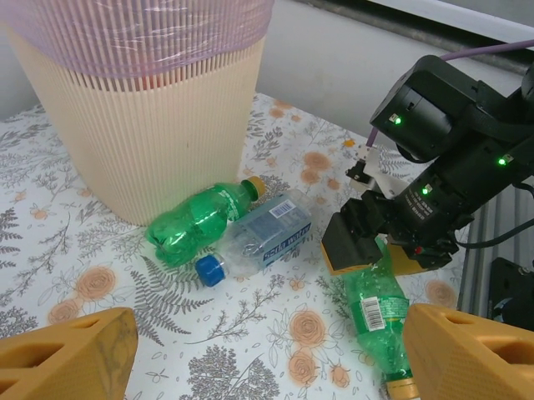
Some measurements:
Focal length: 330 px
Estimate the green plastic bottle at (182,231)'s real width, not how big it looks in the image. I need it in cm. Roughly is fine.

roughly 6 cm

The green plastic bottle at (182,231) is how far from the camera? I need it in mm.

Approximately 360 mm.

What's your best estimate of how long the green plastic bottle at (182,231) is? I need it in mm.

Approximately 159 mm.

